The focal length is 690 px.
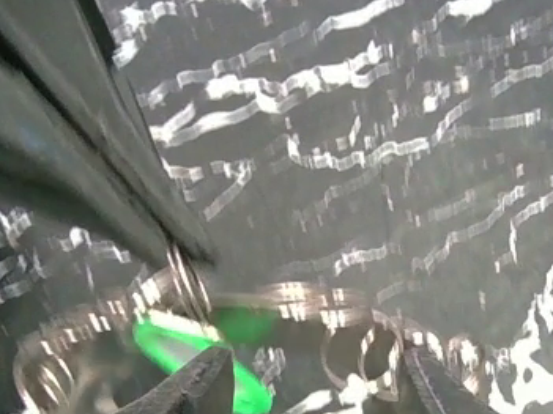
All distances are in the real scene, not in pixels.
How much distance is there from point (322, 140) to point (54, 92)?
242mm

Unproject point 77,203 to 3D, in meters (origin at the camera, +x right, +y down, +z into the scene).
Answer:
(-0.046, 0.000, 0.168)

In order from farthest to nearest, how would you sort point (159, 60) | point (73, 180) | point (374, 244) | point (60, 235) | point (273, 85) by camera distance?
point (159, 60) → point (273, 85) → point (60, 235) → point (374, 244) → point (73, 180)

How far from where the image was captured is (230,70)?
0.446m

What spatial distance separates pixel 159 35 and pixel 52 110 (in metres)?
0.341

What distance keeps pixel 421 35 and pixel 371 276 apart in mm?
170

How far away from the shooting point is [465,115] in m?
0.373

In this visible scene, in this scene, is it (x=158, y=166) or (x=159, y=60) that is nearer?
(x=158, y=166)

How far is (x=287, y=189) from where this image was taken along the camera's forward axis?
374 millimetres

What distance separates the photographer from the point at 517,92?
14.68 inches

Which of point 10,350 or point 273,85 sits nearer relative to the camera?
point 10,350

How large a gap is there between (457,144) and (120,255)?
0.626ft

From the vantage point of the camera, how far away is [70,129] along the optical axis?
6.35 inches

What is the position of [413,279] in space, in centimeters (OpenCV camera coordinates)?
(6.6, 3.5, 32.0)

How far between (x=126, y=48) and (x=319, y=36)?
0.440 ft

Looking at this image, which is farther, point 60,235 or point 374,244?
point 60,235

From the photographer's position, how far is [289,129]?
1.316ft

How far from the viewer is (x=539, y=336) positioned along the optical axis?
286 millimetres

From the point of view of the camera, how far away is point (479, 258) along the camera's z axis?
1.041 ft

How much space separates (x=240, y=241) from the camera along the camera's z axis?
0.362m

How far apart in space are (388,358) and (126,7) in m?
0.339

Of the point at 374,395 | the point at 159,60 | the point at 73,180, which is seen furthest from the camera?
the point at 159,60

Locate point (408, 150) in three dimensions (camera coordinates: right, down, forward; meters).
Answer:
(0.072, -0.030, 0.369)
